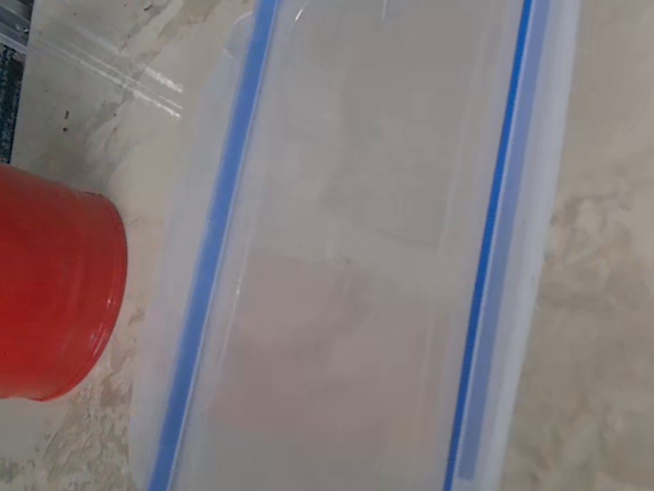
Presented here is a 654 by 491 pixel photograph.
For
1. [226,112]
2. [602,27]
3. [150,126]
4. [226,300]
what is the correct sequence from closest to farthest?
[602,27] < [226,300] < [226,112] < [150,126]

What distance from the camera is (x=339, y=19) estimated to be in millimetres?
225

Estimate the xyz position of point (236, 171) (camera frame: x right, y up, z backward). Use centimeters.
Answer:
(-3.3, 2.7, -24.7)

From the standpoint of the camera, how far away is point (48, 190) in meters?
0.278

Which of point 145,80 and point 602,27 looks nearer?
point 602,27

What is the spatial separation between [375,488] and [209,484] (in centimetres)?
7.3

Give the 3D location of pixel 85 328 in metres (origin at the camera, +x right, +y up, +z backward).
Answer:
(-0.097, -0.034, -0.269)

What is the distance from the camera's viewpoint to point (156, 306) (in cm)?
26.0

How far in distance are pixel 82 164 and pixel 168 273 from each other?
10.0 cm

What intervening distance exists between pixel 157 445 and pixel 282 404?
0.065m

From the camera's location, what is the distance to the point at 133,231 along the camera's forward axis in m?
0.285

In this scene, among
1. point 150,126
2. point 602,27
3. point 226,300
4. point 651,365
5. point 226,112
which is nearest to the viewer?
point 651,365

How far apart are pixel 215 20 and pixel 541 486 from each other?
0.238 meters

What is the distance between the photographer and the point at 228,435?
213 mm

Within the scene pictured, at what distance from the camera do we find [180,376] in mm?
238

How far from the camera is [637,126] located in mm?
143

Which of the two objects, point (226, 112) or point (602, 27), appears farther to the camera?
point (226, 112)

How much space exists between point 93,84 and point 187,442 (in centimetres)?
19.8

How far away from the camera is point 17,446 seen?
0.299 meters

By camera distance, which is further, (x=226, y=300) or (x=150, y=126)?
(x=150, y=126)

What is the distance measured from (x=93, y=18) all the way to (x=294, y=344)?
0.246 m

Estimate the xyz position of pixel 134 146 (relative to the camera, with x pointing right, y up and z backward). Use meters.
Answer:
(-0.086, 0.042, -0.303)

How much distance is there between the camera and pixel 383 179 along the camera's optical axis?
0.628 ft
